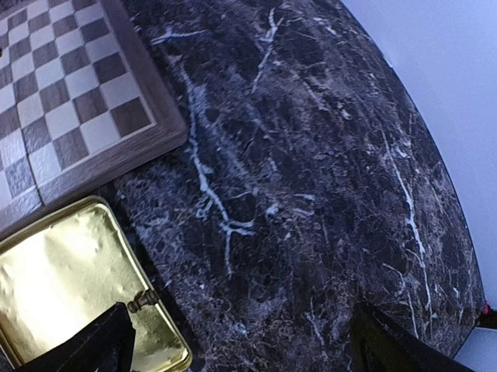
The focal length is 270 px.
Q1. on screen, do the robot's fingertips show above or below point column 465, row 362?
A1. In the picture, the robot's fingertips are above point column 465, row 362.

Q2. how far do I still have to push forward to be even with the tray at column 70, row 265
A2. Around 8.4 cm to go.

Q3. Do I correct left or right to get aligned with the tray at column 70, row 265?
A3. Left, as far as I can tell.

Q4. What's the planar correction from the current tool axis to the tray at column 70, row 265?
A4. The gripper should go 15.3 cm left and 6.1 cm down.

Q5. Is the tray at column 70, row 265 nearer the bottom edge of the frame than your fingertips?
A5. No.

